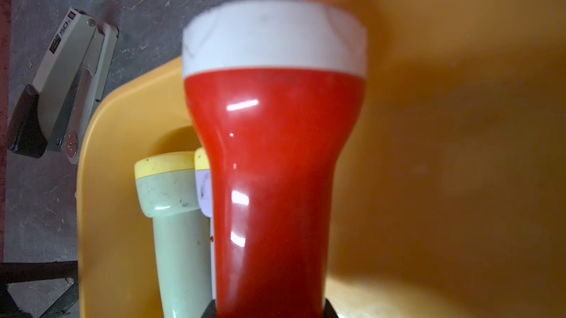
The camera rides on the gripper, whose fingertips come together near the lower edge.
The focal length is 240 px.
How much higher or lower than the tool line is the orange-yellow tray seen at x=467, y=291, as seen by the wrist camera, in centimetres?
up 0.6

Left or right: where is the orange-yellow tray relative to the jaws?
right

How far must I push the gripper forward so the fingertips line up with the orange-yellow tray, in centimetres?
0.6

